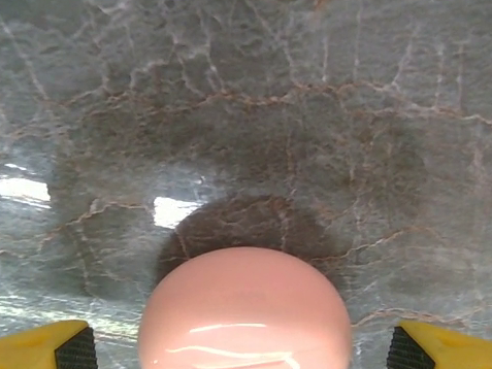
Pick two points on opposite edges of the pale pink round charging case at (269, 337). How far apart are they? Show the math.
Actual size ≈ 4.7 cm
Edge pixels: (138, 337), (350, 337)
Size in pixels = 350 − 138 = 212 px
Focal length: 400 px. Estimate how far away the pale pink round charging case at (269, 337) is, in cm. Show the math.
Distance = focal length × actual size / size in pixels = 400 × 4.7 / 212 = 8.9 cm
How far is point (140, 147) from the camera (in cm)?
8.4
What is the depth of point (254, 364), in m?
0.084
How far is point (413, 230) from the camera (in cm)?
9.4
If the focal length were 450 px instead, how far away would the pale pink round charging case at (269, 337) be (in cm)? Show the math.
Distance = focal length × actual size / size in pixels = 450 × 4.7 / 212 = 10.0 cm
